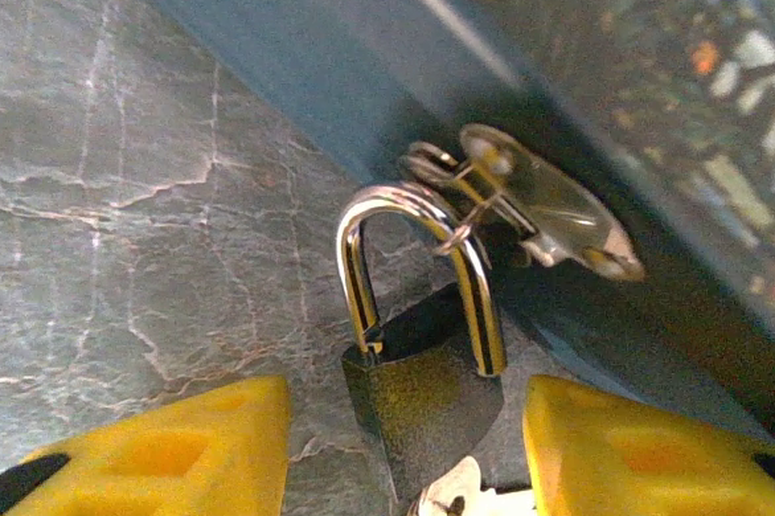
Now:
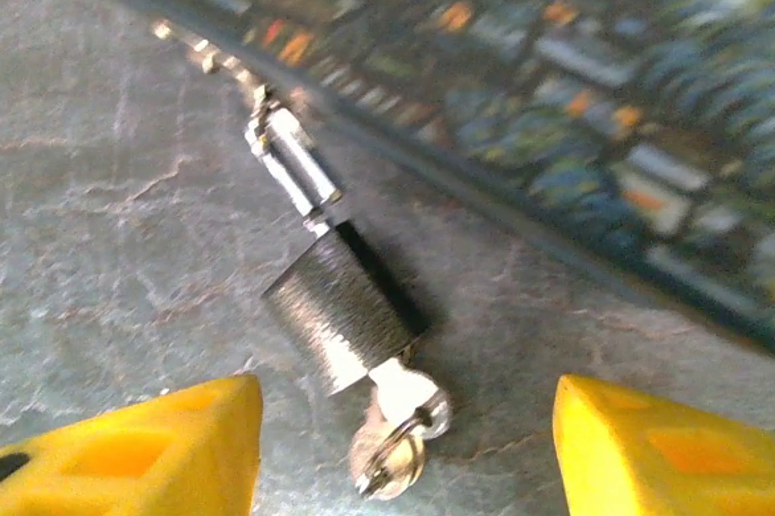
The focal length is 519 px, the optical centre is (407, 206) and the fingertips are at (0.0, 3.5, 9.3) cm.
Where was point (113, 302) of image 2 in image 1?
[77, 363]
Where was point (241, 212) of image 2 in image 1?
[308, 250]
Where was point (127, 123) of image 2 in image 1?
[112, 83]
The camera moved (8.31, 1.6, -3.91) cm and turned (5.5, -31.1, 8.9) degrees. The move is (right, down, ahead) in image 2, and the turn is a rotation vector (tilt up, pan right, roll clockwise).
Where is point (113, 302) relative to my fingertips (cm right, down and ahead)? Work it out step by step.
Match in image 1: (77, 363)
Lens distortion: small
Without the rotation = (77, 363) rotated by (-5.5, 31.1, -8.9) degrees = (416, 415)
Shift in x = 416 - 113 = 303 px
Pixels from centre = 416 - 407 = 9 px
Depth = (focal length * move right - pixels from centre * move ahead) / shift = (519 * 8.31 - 9 * (-3.91)) / 303 = (4312.89 - (-35.19)) / 303 = 4348.08 / 303 = 14.4 cm
Right of the camera = (x - centre x) * depth / focal length = (113 - 407) * 14.4 / 519 = -8.2 cm
Down from the camera = (y - centre y) * depth / focal length = (302 - 206) * 14.4 / 519 = 2.7 cm
Offset = (right, down, depth) - fingertips = (-8.2, 2.7, 14.4) - (0.0, 3.5, 9.3) = (-8.2, -0.8, 5.1) cm
If I closed now, would that point be between the fingertips? no
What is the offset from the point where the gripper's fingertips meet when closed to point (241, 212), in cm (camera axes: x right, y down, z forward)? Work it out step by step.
Match in image 1: (308, 250)
Lens distortion: small
Without the rotation = (308, 250) rotated by (-5.5, 31.1, -8.9) degrees = (612, 298)
Shift in x = 612 - 241 = 371 px
Pixels from centre = 612 - 407 = 205 px
Depth = (focal length * move right - pixels from centre * move ahead) / shift = (519 * 8.31 - 205 * (-3.91)) / 371 = (4312.89 - (-801.55)) / 371 = 5114.44 / 371 = 13.8 cm
Right of the camera = (x - centre x) * depth / focal length = (241 - 407) * 13.8 / 519 = -4.4 cm
Down from the camera = (y - centre y) * depth / focal length = (212 - 206) * 13.8 / 519 = 0.2 cm
Offset = (right, down, depth) - fingertips = (-4.4, 0.2, 13.8) - (0.0, 3.5, 9.3) = (-4.4, -3.3, 4.5) cm
If I closed now, would that point be between the fingertips? no
